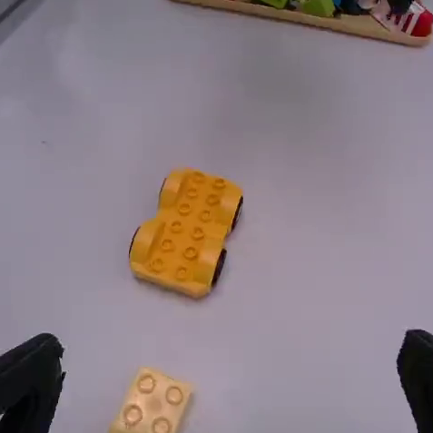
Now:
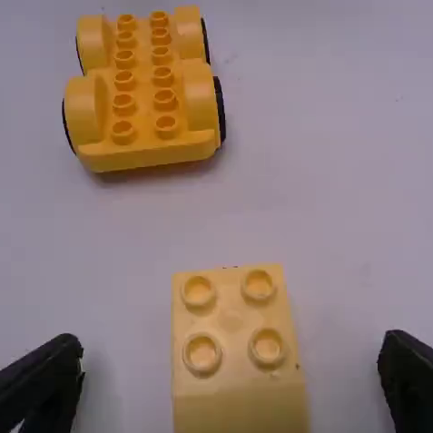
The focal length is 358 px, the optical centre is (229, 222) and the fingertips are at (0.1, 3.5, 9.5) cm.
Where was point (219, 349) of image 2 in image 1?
[140, 416]
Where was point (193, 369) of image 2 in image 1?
[125, 421]
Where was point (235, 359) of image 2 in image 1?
[145, 425]
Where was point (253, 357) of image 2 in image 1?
[153, 427]
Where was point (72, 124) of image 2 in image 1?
[134, 249]
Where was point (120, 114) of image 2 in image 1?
[162, 251]
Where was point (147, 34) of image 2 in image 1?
[205, 195]
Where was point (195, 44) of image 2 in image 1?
[228, 216]
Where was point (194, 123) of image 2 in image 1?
[196, 277]
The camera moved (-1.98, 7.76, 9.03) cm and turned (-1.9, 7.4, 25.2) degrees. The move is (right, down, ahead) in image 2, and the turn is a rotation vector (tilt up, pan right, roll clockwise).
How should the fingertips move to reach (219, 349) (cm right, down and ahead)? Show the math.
In image 1: (140, 416)
Lens distortion: too large to triangulate
Depth by eye: about 8.8 cm
Right of the camera = (x - centre x) * depth / focal length = (219 - 229) * 8.8 / 358 = -0.2 cm
Down from the camera = (y - centre y) * depth / focal length = (349 - 222) * 8.8 / 358 = 3.1 cm
Offset = (right, down, depth) - fingertips = (-0.2, 3.1, 8.8) - (0.1, 3.5, 9.5) = (-0.3, -0.4, -0.7) cm
Between the fingers? yes
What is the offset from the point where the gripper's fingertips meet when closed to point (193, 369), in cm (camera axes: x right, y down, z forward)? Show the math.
In image 1: (125, 421)
Lens distortion: too large to triangulate
Depth by eye: about 8.6 cm
Right of the camera = (x - centre x) * depth / focal length = (193 - 229) * 8.6 / 358 = -0.9 cm
Down from the camera = (y - centre y) * depth / focal length = (369 - 222) * 8.6 / 358 = 3.5 cm
Offset = (right, down, depth) - fingertips = (-0.9, 3.5, 8.6) - (0.1, 3.5, 9.5) = (-1.0, 0.0, -0.9) cm
Between the fingers? yes
